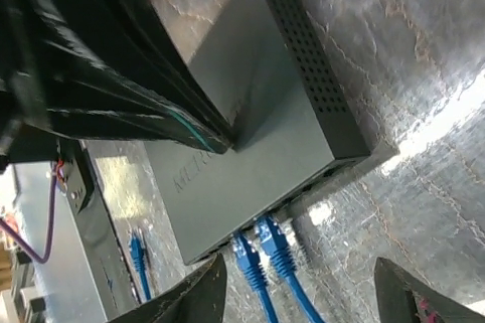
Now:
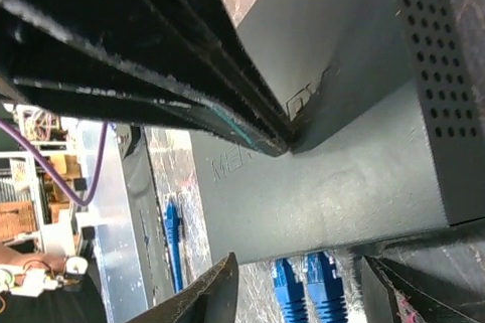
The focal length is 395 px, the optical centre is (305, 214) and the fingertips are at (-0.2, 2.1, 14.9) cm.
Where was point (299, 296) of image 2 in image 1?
[256, 261]
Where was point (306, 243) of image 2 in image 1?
[254, 207]
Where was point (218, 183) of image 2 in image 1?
[181, 192]
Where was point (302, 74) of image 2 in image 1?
[233, 97]
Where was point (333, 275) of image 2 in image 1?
[278, 232]
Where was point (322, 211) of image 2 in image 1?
[262, 180]
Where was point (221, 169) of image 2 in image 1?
[182, 181]
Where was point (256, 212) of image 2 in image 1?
[215, 202]
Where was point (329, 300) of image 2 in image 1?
[278, 249]
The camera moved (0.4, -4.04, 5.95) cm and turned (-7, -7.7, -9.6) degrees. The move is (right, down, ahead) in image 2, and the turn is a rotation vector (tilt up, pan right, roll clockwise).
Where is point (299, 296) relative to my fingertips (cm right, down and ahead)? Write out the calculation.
Same point in image 1: (256, 261)
Lens distortion: small
Corrected for the turn = (256, 261) rotated by (7, 7.7, 9.6) degrees = (306, 208)
Parallax in y = 208 − 296 = -88 px
Pixels from centre = 208 − 214 = -6 px
Depth = (focal length × move down − pixels from centre × move ahead) ÷ parallax = (395 × (-4.04) − (-6) × 5.95) ÷ (-88) = (-1595.8 − (-35.7)) ÷ (-88) = -1560.1 ÷ (-88) = 17.7 cm
Right of the camera = (x − centre x) × depth ÷ focal length = (299 − 305) × 17.7 ÷ 395 = -0.3 cm
Down from the camera = (y − centre y) × depth ÷ focal length = (296 − 214) × 17.7 ÷ 395 = 3.7 cm
From the fingertips = (right, down, depth) − fingertips = (-0.3, 3.7, 17.7) − (-0.2, 2.1, 14.9) = (-0.1, 1.6, 2.8) cm
If I closed now, would that point be between the fingertips? no
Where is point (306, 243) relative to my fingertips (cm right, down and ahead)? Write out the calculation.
Same point in image 1: (254, 207)
Lens distortion: small
Corrected for the turn = (254, 207) rotated by (7, 7.7, 9.6) degrees = (313, 155)
Parallax in y = 155 − 243 = -88 px
Pixels from centre = 155 − 214 = -59 px
Depth = (focal length × move down − pixels from centre × move ahead) ÷ parallax = (395 × (-4.04) − (-59) × 5.95) ÷ (-88) = (-1595.8 − (-351.05)) ÷ (-88) = -1244.75 ÷ (-88) = 14.1 cm
Right of the camera = (x − centre x) × depth ÷ focal length = (306 − 305) × 14.1 ÷ 395 = 0.0 cm
Down from the camera = (y − centre y) × depth ÷ focal length = (243 − 214) × 14.1 ÷ 395 = 1.0 cm
From the fingertips = (right, down, depth) − fingertips = (0.0, 1.0, 14.1) − (-0.2, 2.1, 14.9) = (0.2, -1.1, -0.8) cm
If I closed now, would that point be between the fingertips? maybe
